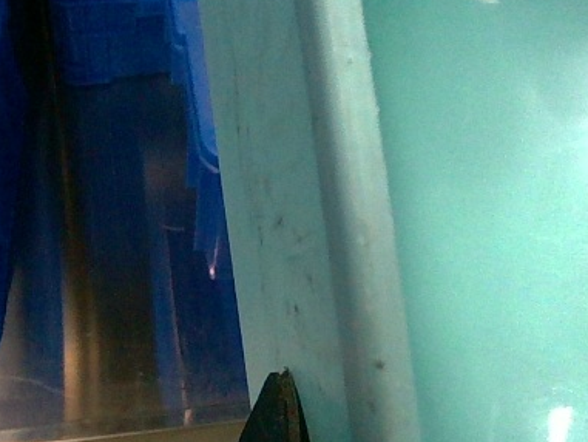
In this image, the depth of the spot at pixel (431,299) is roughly 15.7 centimetres.
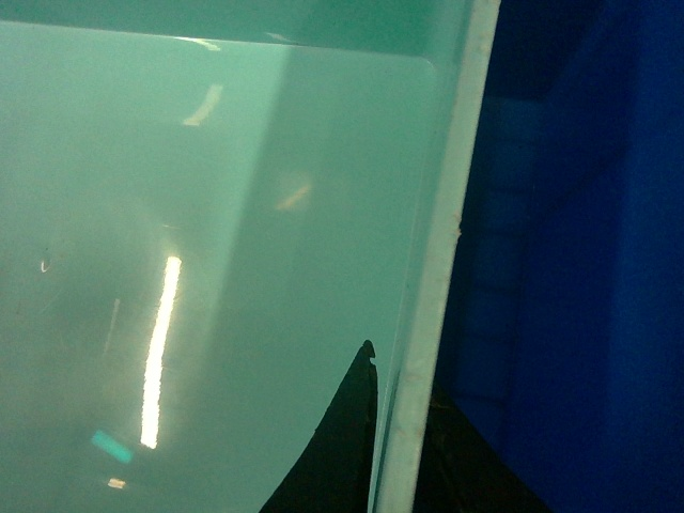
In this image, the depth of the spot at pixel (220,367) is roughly 15.3 centimetres.
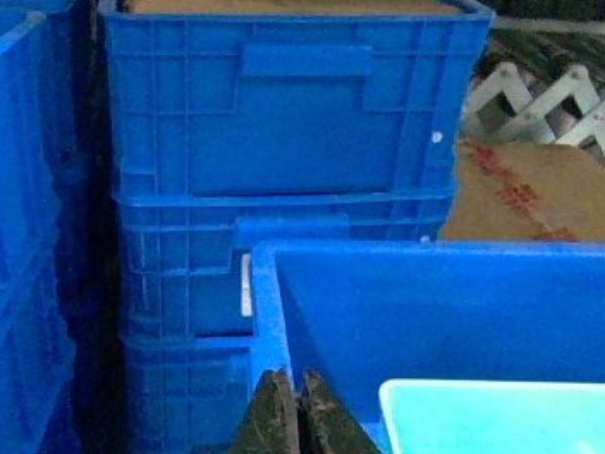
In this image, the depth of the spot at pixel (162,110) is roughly 55.9 centimetres.
